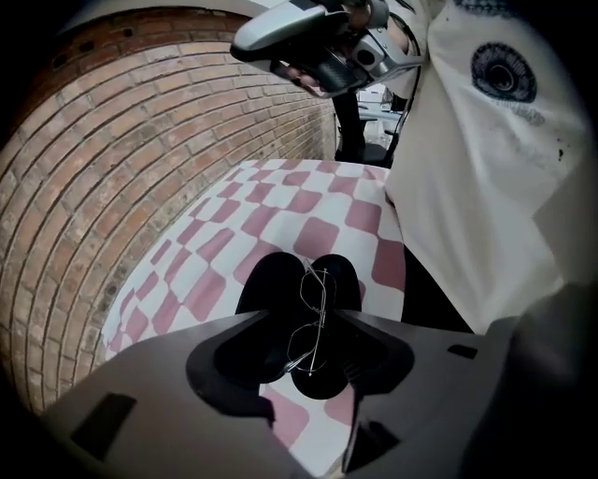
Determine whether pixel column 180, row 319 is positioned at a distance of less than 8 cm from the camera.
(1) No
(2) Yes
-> 1
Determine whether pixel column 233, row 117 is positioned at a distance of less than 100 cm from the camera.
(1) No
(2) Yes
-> 2
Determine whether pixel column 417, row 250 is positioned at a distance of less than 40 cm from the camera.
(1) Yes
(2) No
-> 1
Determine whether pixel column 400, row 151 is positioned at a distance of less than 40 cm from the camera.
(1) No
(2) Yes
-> 2
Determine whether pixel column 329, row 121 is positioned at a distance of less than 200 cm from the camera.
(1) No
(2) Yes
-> 2
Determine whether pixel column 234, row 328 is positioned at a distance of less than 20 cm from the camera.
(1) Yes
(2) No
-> 1
